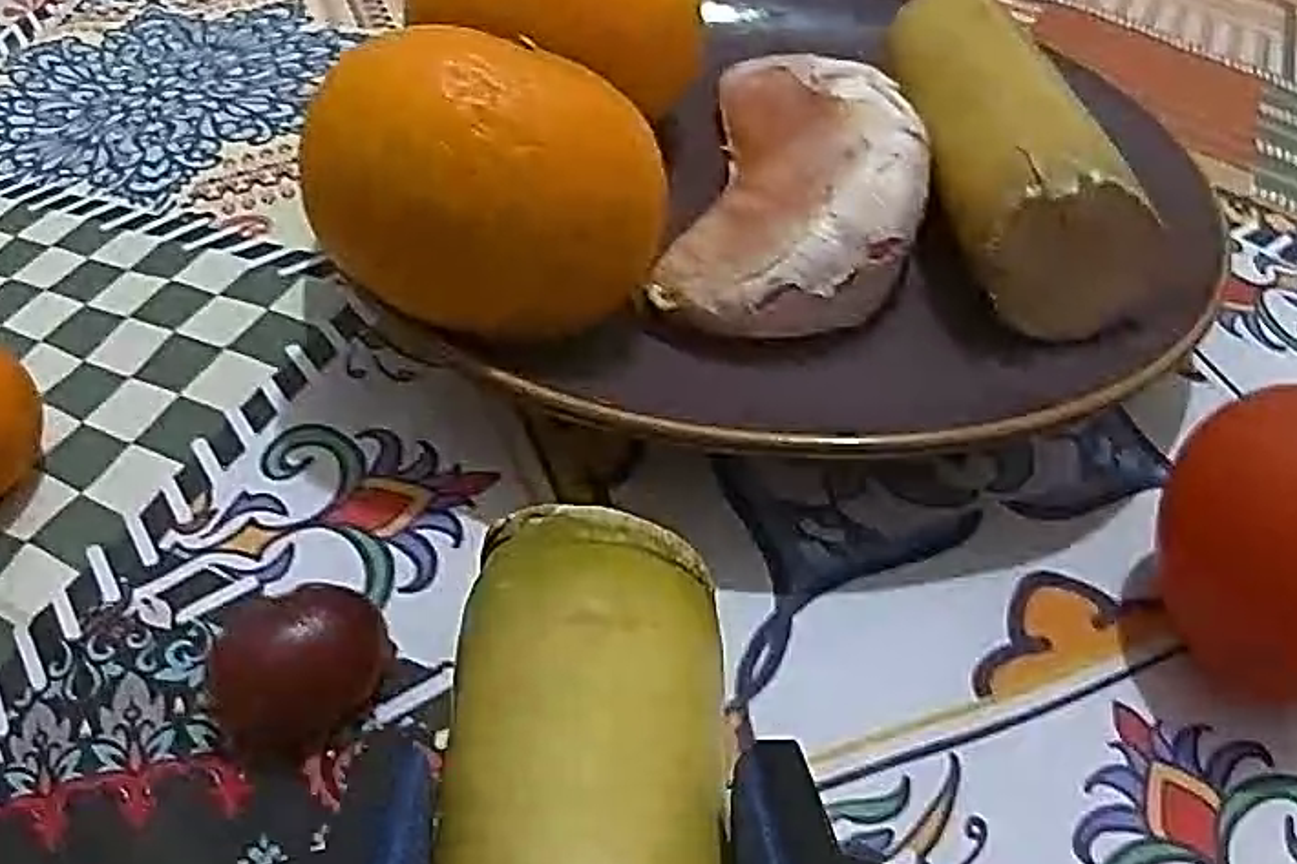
Query: The dark plum should sit in the middle of the final image. Trimming is not allowed, only adding canvas: which side, left or right?
Result: left
Query: Would sliding the peeled pomelo segment a little leftward in the image bring it nearer to the dark plum?
Result: yes
Query: To push the red tomato at pixel <1292, 541> away from the peeled pomelo segment, which side of the red tomato at pixel <1292, 541> does my hand go on, left or right, from the camera's view?
Result: left
Query: Where would you grab the brown plate at pixel <1135, 333>, its right or left side, to pull it out toward the nearest side edge of the image?
Result: right
